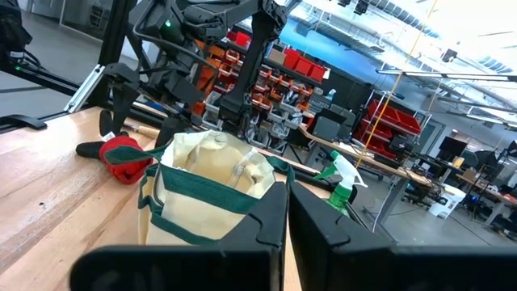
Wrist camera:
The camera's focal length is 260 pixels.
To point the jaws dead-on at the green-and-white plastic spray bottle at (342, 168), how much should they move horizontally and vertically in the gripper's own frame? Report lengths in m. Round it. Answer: Right by 0.14 meters, down by 0.16 meters.
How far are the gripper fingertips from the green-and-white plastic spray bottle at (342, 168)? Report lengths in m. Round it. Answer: Approximately 0.41 meters.
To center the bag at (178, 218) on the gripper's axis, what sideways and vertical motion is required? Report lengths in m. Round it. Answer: Left by 0.09 meters, down by 0.09 meters.
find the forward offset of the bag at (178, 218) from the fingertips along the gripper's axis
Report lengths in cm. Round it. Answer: Approximately 10 centimeters.
